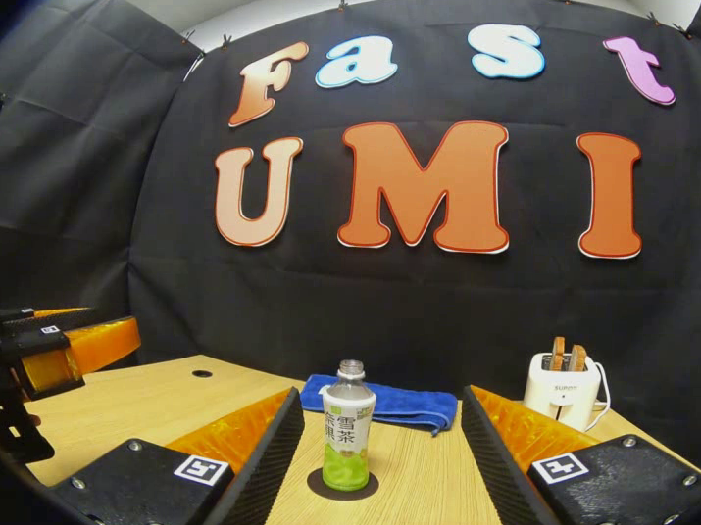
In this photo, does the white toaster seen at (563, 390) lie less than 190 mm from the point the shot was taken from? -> No
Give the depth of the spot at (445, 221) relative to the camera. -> Roughly 547 mm
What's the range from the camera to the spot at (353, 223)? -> Roughly 619 mm
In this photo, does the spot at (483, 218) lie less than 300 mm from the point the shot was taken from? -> No
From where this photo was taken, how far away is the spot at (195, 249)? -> Roughly 797 mm
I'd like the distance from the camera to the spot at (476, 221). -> Roughly 526 mm
